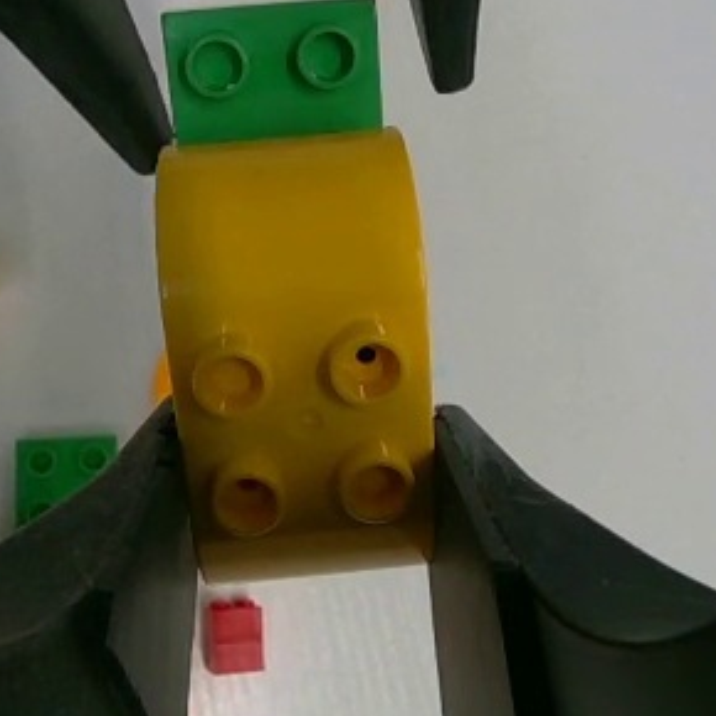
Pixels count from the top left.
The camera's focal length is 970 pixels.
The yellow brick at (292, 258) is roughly 3 centimetres across.
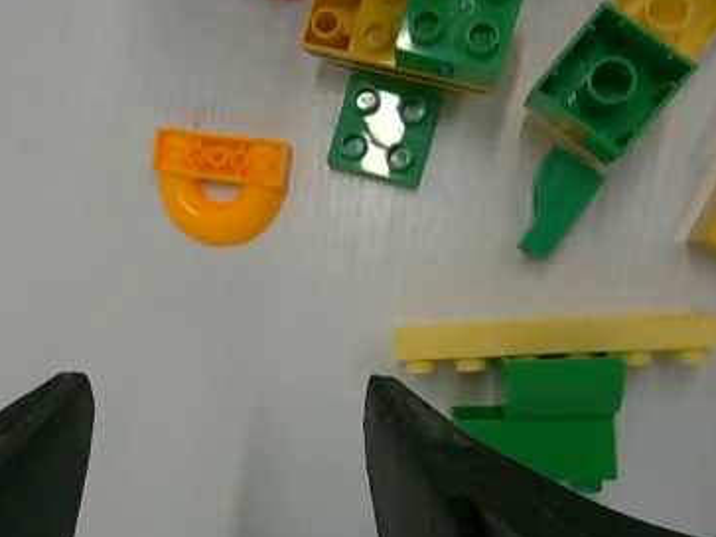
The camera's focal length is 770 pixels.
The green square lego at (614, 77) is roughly 3 centimetres across.
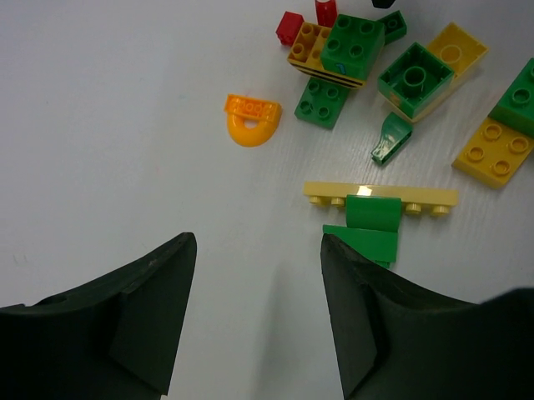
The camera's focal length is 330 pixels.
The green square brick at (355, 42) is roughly 3 centimetres across.
